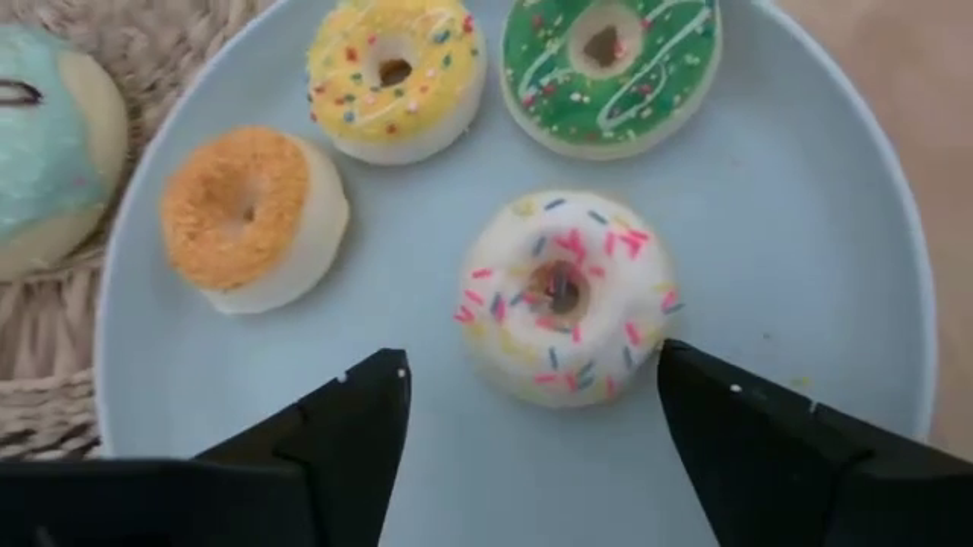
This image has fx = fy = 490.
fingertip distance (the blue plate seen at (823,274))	6.0 cm
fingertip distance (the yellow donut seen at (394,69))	8.0 cm
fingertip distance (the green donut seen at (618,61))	6.6 cm
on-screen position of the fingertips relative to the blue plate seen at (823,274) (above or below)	below
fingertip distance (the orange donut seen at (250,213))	7.8 cm
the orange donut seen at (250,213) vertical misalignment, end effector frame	2.8 cm up
